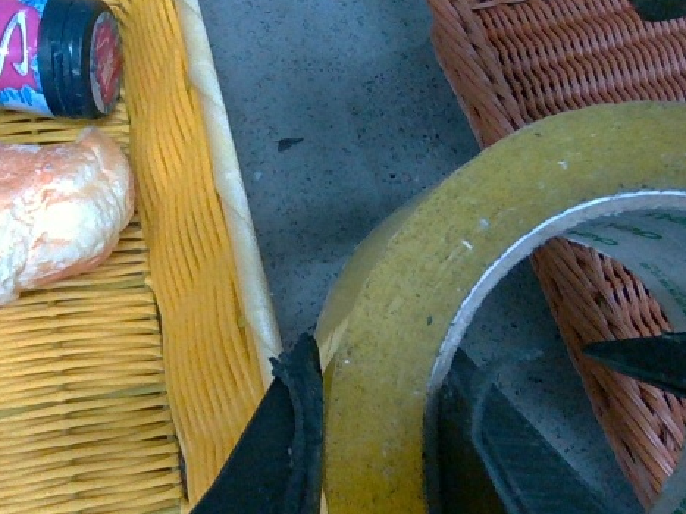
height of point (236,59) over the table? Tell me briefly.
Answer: Its height is 0.0 cm.
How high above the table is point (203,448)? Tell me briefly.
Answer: It's 2.3 cm up.
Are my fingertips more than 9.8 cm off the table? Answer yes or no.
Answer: Yes.
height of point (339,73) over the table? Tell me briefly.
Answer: Its height is 0.0 cm.
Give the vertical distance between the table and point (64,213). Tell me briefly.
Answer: It's 4.7 cm up.
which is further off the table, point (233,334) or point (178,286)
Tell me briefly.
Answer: Point (233,334) is higher.
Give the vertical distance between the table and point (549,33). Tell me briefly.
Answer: Its height is 1.6 cm.
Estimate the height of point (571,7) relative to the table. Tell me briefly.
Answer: Its height is 1.7 cm.
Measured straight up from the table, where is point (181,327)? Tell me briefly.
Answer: Its height is 2.4 cm.
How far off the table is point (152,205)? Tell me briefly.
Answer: Its height is 1.9 cm.
